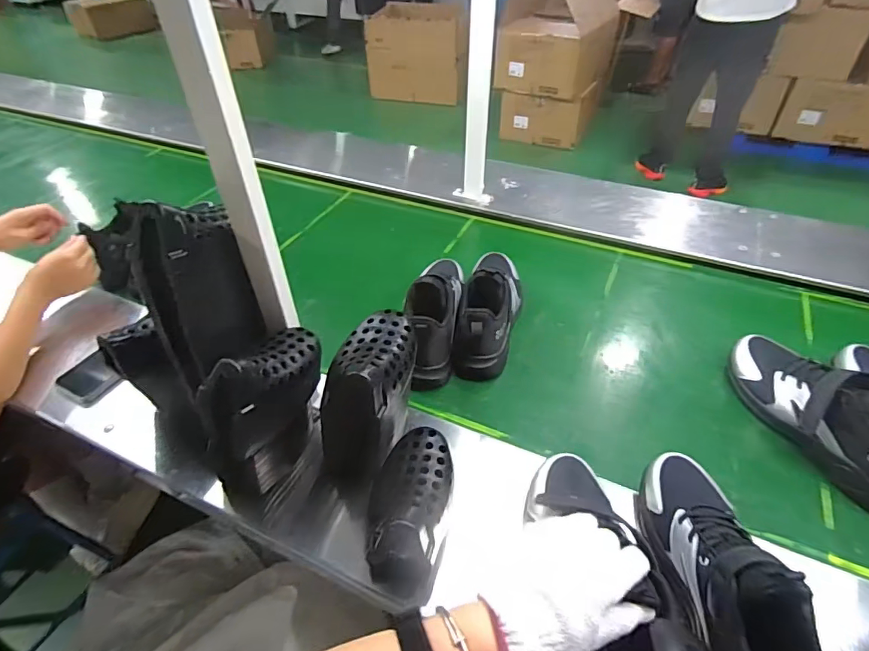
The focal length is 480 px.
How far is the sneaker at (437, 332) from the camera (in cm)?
78.9
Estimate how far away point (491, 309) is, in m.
0.76
